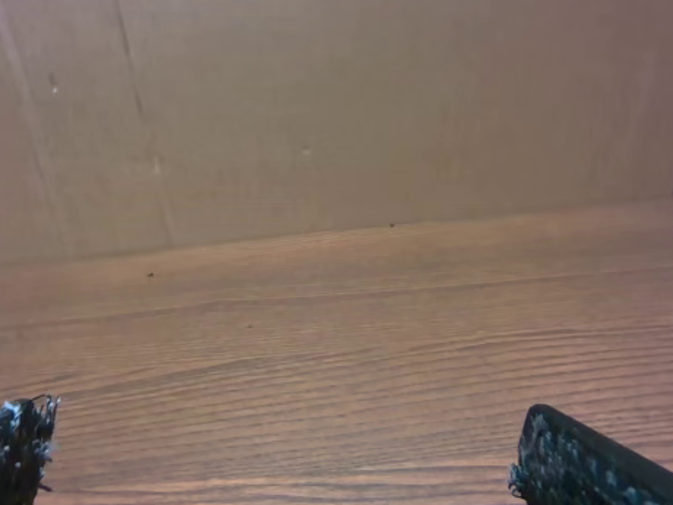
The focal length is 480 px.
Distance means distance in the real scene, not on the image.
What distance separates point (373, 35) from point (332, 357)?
368mm

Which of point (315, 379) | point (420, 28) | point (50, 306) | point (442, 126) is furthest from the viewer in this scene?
point (442, 126)

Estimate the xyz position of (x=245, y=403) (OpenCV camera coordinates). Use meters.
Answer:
(-0.070, 0.115, 0.357)

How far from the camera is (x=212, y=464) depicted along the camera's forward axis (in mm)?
308

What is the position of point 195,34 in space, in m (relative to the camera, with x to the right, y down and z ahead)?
(-0.162, -0.250, 0.528)

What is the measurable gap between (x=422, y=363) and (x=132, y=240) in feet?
1.419

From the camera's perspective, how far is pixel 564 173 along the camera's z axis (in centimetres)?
63.7

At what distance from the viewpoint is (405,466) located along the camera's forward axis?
301mm

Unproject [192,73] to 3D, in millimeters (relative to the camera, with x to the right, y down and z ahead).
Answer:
(-171, -211, 545)

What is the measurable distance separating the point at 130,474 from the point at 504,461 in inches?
9.42

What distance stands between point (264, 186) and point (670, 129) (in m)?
0.510

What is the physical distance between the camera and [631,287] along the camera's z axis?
465 millimetres

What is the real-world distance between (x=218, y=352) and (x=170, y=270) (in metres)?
0.195

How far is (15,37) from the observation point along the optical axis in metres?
0.509

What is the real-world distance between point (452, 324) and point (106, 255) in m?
0.463

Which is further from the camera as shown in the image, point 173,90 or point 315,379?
point 173,90

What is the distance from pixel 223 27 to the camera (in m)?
0.528

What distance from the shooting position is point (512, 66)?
22.59 inches

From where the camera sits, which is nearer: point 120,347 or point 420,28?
point 120,347

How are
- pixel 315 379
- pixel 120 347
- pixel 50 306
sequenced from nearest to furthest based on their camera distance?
pixel 315 379, pixel 120 347, pixel 50 306

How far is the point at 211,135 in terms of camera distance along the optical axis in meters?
0.577

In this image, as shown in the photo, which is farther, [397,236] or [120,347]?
[397,236]

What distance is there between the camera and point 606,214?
2.028 feet
